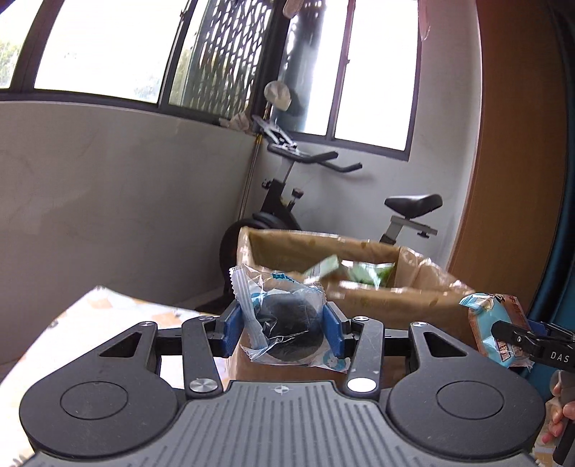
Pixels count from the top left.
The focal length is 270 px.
Could you check if the point at (289, 328) is closer to the camera than 23 cm?

Yep

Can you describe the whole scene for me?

An open cardboard box with some packages inside sits on a white surface, with a black two-jawed gripper in front of it. Behind it are a grey wall, tall bright windows and a black exercise bike. At the right edge, a person's hand is on another gripper that has a colourful package at its tip.

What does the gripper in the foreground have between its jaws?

It has a clear plastic package with something dark and round inside.

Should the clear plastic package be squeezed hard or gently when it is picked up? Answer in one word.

Gently

